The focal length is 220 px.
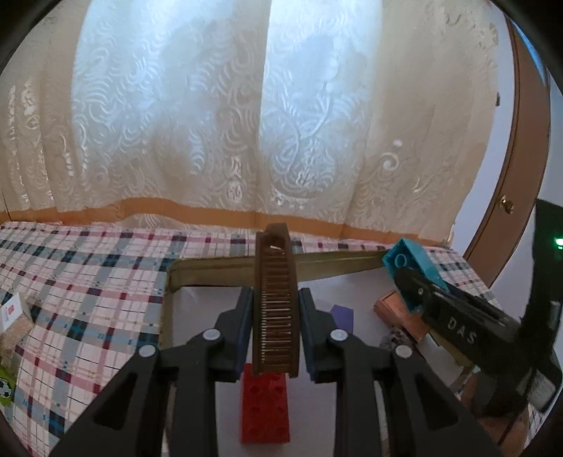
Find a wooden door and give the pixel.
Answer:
[517, 176]

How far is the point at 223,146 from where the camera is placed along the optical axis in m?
0.24

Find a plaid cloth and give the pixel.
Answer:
[88, 281]

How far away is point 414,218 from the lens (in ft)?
1.17

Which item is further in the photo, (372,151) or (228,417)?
(372,151)

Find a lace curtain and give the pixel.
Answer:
(246, 123)

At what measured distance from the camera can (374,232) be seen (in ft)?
1.21

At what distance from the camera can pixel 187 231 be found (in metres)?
0.30

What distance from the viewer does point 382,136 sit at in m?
0.26

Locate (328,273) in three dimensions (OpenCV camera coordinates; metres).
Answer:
(0.066, 0.041, 0.259)

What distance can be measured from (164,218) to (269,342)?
11.10 inches

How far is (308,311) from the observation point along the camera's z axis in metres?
0.10

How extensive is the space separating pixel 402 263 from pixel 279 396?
0.16 meters

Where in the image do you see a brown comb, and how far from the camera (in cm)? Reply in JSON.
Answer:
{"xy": [276, 306], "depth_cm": 10.6}

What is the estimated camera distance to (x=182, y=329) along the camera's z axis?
0.17 m

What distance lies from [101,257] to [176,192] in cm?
14.5

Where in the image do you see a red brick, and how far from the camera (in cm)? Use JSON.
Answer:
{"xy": [265, 408], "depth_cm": 11.1}

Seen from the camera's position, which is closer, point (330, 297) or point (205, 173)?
point (330, 297)

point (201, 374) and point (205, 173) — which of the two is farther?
point (205, 173)

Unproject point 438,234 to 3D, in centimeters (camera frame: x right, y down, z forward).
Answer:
(38.5, -1.4, 40.1)

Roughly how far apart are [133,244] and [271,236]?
0.23 m

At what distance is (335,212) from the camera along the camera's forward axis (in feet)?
1.08

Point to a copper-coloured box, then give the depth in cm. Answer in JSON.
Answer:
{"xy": [398, 311], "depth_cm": 21.1}
